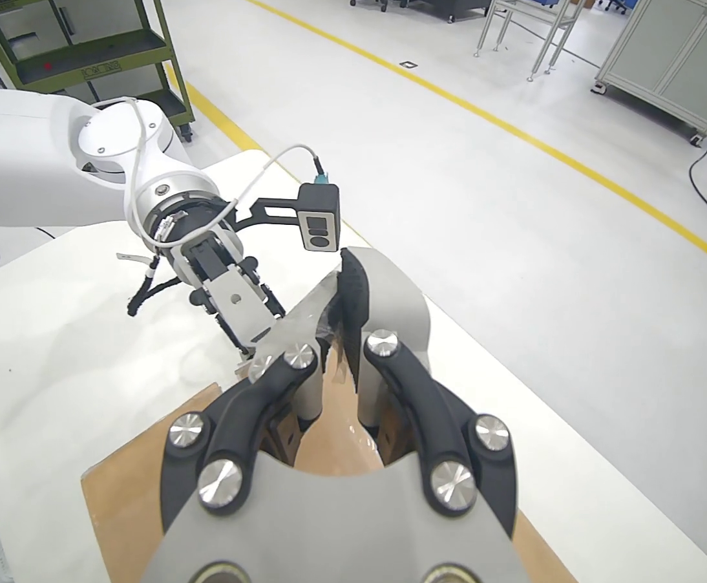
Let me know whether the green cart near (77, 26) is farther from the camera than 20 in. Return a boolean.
true
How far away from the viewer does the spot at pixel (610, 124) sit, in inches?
~87.3 in
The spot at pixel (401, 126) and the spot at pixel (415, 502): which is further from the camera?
the spot at pixel (401, 126)
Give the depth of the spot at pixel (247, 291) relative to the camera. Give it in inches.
~6.7 in
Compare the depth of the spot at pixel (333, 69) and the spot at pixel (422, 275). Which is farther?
the spot at pixel (333, 69)
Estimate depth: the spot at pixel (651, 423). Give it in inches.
~40.0 in
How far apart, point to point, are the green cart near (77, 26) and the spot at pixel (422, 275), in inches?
~71.1 in
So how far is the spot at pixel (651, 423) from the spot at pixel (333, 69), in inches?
~108.6 in
